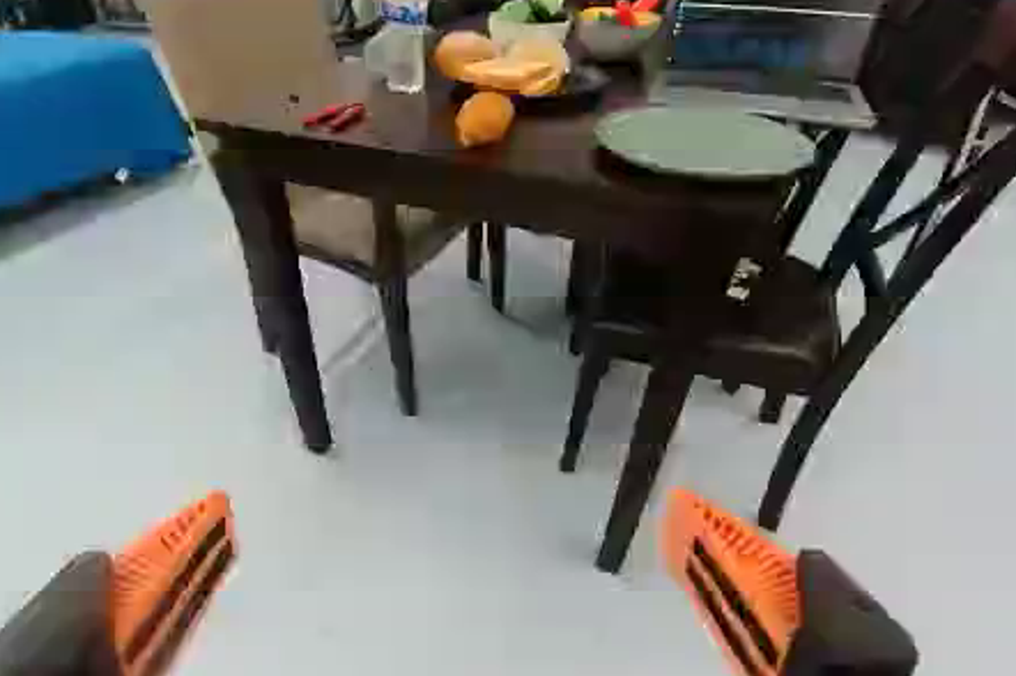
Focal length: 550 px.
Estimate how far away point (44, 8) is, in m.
5.062
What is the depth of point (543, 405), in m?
1.307
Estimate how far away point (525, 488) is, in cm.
112.3
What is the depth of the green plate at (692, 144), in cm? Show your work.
Physical size ≈ 24.3 cm
Endpoints: (596, 138), (811, 152)
Size in pixels = √((811 - 596)² + (152 - 138)²) = 215 px
Distance = focal length · physical size / size in pixels = 550 · 24.3 / 215 = 62.2 cm
